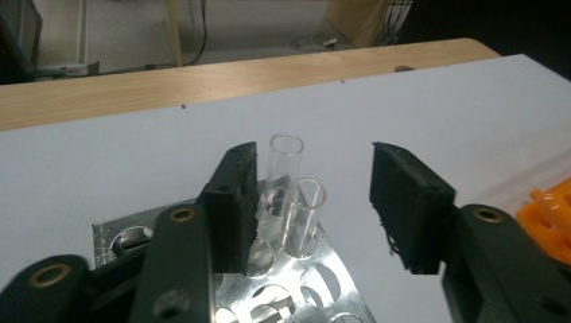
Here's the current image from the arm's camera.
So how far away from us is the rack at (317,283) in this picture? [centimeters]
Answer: The depth is 12.9 centimeters.
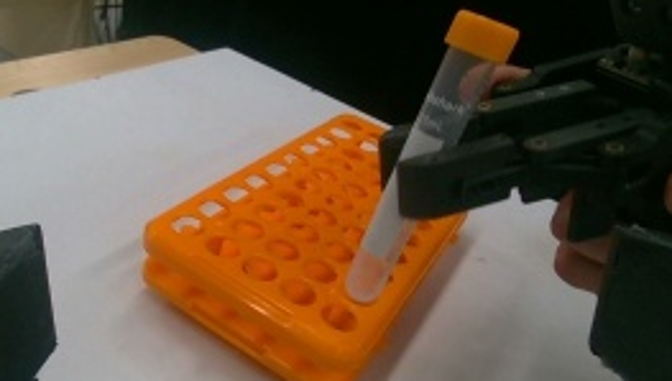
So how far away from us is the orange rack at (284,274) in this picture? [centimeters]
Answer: The depth is 26.6 centimeters.
